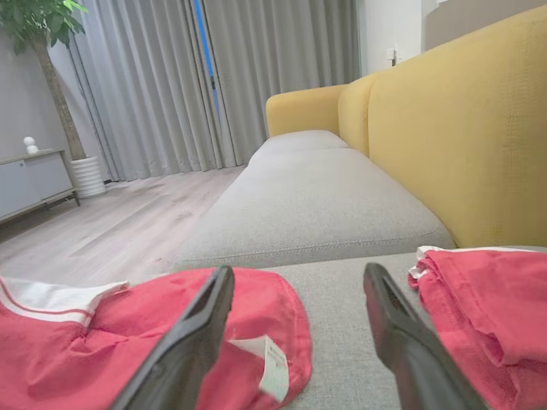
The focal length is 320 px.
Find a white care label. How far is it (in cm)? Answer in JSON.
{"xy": [260, 345], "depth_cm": 22.2}
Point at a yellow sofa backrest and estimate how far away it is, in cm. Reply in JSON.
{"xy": [529, 120], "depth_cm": 44.5}
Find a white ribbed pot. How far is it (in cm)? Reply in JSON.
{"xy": [87, 167], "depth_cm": 287.9}
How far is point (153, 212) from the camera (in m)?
2.228
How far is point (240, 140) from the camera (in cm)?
349.1
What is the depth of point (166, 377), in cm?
6.7
